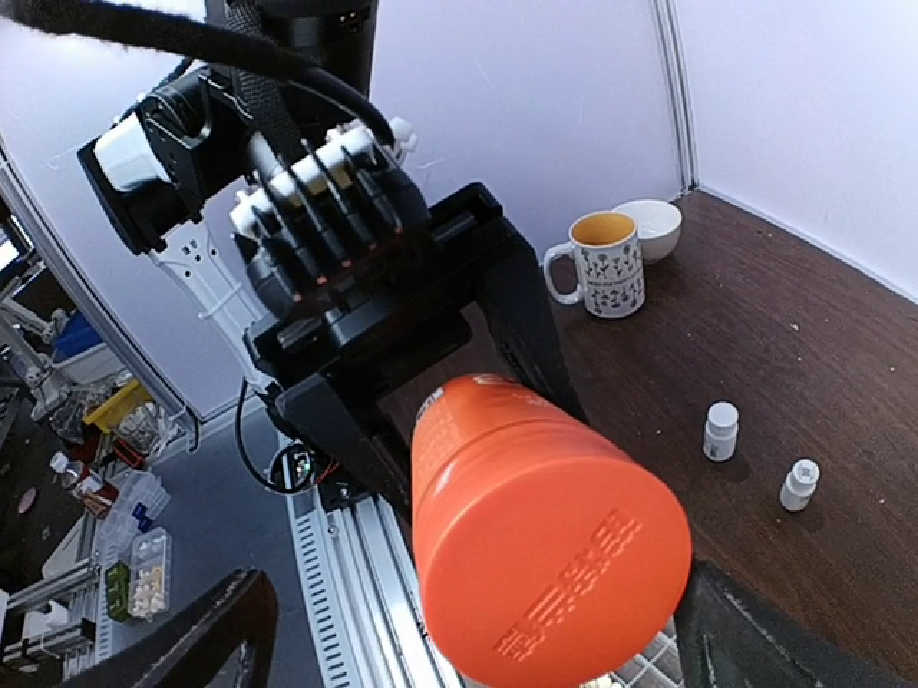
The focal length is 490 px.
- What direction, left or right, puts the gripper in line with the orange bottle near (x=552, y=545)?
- right
